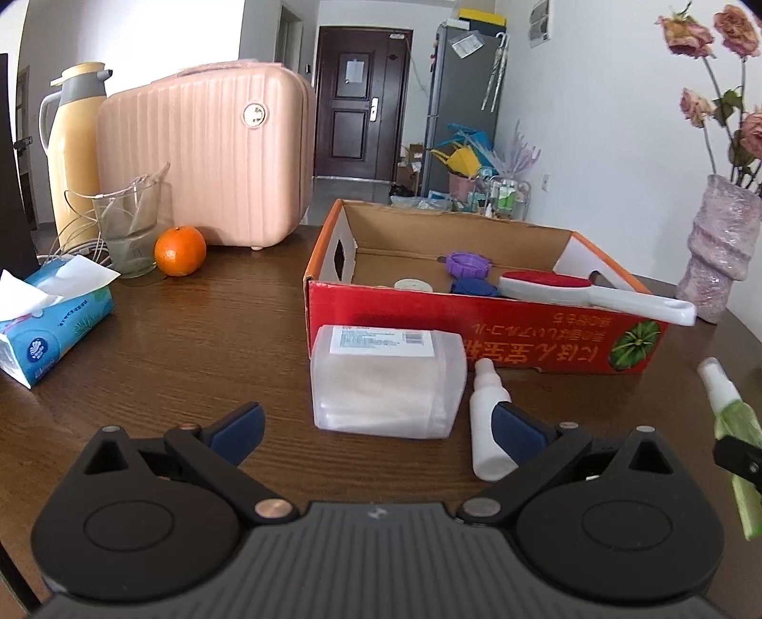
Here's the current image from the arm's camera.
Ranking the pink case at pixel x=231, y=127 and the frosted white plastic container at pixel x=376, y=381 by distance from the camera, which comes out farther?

Probably the pink case.

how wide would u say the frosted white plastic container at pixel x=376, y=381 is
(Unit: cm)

My estimate is 8.1 centimeters.

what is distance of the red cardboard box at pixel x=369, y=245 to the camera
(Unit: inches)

That's 17.6 inches.

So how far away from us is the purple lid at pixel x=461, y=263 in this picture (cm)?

I'd estimate 40.4 centimeters.

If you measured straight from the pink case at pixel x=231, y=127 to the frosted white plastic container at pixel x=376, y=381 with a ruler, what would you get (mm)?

Roughly 333 millimeters in a straight line.

